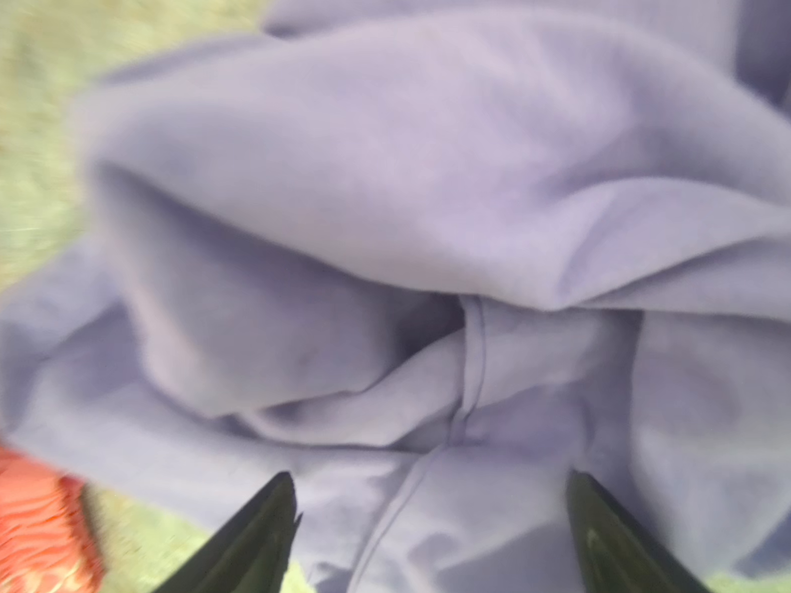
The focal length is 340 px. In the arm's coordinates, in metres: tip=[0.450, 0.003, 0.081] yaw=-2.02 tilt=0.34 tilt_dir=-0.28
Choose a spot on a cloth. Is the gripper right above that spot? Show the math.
Cloth: at (672, 258)
Where the gripper would land: (430, 477)
Gap right in the picture ≈ 0.052 m
Gap up in the picture ≈ 0.061 m
Picture right, in the arm's axes = (cos(yaw), sin(yaw)) = (cos(-2.02), sin(-2.02)) = (-0.434, -0.901)
Picture up, in the arm's axes = (-sin(yaw), cos(yaw)) = (0.901, -0.434)
Move = gap right × picture right + gap up × picture up = 0.052 × (-0.434, -0.901) + 0.061 × (0.901, -0.434) = (0.032, -0.073) m
Goal = tip + move = (0.450, 0.003) + (0.032, -0.073) = (0.482, -0.070) m
Distance to move = √(0.032² + (-0.073)²) = 0.080 m
Lined up (within 0.02 m)? 0.080 ≥ 0.02, so no
